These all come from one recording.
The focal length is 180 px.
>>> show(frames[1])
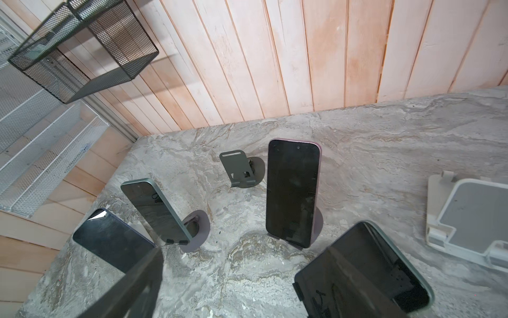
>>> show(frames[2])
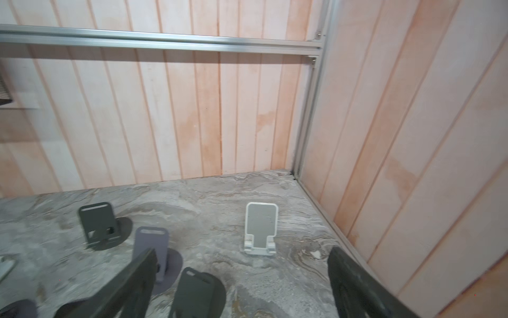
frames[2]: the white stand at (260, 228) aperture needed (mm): 68
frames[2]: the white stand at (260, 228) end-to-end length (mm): 108
